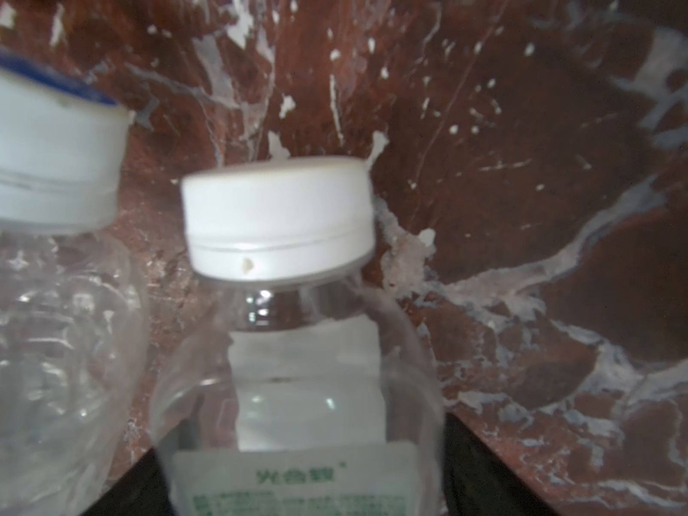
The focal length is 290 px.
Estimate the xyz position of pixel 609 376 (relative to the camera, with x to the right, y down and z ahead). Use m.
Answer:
(0.090, 0.038, 0.109)

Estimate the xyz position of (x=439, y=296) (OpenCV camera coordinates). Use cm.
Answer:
(3.0, 1.2, 9.8)

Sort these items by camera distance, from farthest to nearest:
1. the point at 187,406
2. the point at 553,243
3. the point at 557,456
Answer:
the point at 557,456 > the point at 553,243 > the point at 187,406

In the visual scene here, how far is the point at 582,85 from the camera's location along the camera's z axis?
0.271 feet

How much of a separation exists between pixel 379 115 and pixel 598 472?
0.149 m

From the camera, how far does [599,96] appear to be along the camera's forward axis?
0.084m

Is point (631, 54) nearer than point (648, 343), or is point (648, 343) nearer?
point (631, 54)

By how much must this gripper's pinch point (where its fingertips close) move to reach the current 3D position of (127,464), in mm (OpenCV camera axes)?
(-82, 32, 21)

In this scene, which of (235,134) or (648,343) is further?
(648,343)

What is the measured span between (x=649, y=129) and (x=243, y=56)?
0.110m

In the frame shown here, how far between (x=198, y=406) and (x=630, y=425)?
148 mm

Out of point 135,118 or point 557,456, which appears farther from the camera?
point 557,456

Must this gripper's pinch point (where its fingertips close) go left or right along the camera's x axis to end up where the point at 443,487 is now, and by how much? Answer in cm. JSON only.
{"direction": "right", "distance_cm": 4.0}

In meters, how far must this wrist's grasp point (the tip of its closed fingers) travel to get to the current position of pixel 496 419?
0.069

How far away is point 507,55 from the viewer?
0.080 metres

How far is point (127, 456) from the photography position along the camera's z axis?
0.371ft

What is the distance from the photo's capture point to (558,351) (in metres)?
0.105

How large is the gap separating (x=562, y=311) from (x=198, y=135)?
0.407ft

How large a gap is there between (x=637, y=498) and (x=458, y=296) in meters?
0.113

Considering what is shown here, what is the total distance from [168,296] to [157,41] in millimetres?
70

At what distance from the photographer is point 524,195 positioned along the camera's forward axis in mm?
90

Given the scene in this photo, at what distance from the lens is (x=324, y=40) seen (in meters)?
0.076

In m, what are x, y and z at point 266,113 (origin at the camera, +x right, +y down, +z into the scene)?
(-0.022, -0.038, 0.080)

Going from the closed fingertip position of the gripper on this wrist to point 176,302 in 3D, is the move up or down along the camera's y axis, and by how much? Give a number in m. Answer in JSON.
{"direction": "up", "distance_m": 0.037}

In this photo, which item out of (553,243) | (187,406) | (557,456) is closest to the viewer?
(187,406)

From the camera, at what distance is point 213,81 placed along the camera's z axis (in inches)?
3.03

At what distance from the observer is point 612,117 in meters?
0.085
